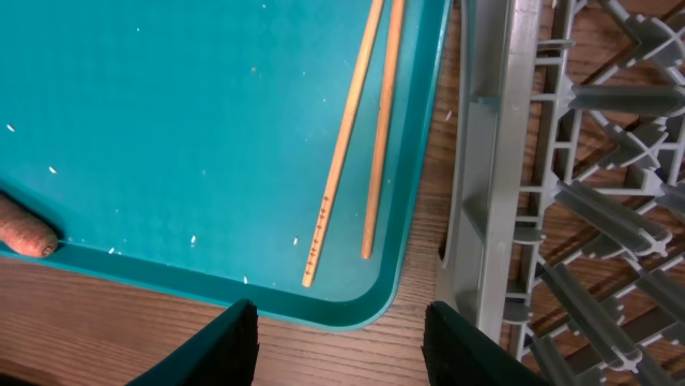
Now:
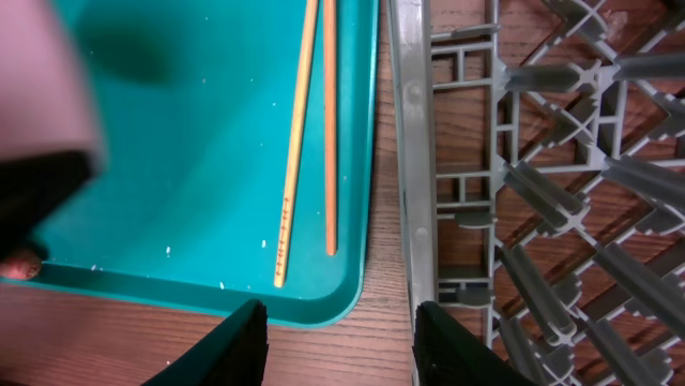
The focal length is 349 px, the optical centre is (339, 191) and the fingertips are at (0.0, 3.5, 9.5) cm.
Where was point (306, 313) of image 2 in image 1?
[331, 315]
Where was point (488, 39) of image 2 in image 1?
[556, 54]
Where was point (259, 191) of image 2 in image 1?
[297, 187]
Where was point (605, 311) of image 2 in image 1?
[640, 337]
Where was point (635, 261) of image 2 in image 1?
[681, 289]
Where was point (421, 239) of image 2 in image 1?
[499, 252]
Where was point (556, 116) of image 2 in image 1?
[617, 138]
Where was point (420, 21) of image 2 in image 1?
[534, 31]
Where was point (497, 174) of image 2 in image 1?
[548, 191]
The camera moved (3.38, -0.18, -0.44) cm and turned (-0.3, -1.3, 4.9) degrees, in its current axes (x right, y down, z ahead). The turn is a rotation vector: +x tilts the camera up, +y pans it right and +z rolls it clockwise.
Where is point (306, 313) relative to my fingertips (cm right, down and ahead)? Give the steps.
In image 1: (331, 315)
Lens distortion: small
Without the rotation = (331, 315) rotated by (0.3, 1.3, -4.9) degrees = (349, 313)
Disparity in x = 349 - 306 = 43 px
Pixels from centre = 349 - 339 = 10 px
Depth = (focal length · move right - pixels from centre · move ahead) / disparity = (349 · 3.38 - 10 · (-0.44)) / 43 = (1179.62 - (-4.4)) / 43 = 1184.02 / 43 = 27.5 cm
Right of the camera = (x - centre x) · depth / focal length = (306 - 339) · 27.5 / 349 = -2.6 cm
Down from the camera = (y - centre y) · depth / focal length = (313 - 191) · 27.5 / 349 = 9.6 cm
From the fingertips = (right, down, depth) - fingertips = (-2.6, 9.6, 27.5) - (0.0, 3.5, 9.5) = (-2.6, 6.1, 18.0) cm
Is that point where the fingertips would close? no
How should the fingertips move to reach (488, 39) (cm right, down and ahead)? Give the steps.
In image 1: (556, 54)
Lens distortion: small
Without the rotation = (556, 54) rotated by (0.3, 1.3, -4.9) degrees = (555, 31)
Disparity in x = 555 - 488 = 67 px
Pixels from centre = 555 - 339 = 216 px
Depth = (focal length · move right - pixels from centre · move ahead) / disparity = (349 · 3.38 - 216 · (-0.44)) / 67 = (1179.62 - (-95.04)) / 67 = 1274.66 / 67 = 19.0 cm
Right of the camera ≈ 8.3 cm
Down from the camera ≈ -8.4 cm
From the fingertips = (right, down, depth) - fingertips = (8.3, -8.4, 19.0) - (0.0, 3.5, 9.5) = (8.3, -11.9, 9.5) cm
Is that point where the fingertips would close? no
